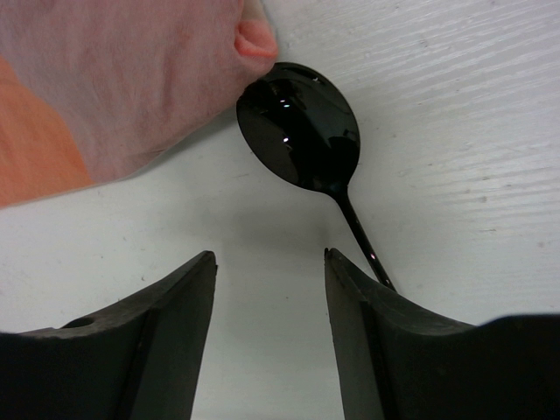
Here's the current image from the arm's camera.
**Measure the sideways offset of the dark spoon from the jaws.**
right: 11 millimeters

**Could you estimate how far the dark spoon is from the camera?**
117 millimeters

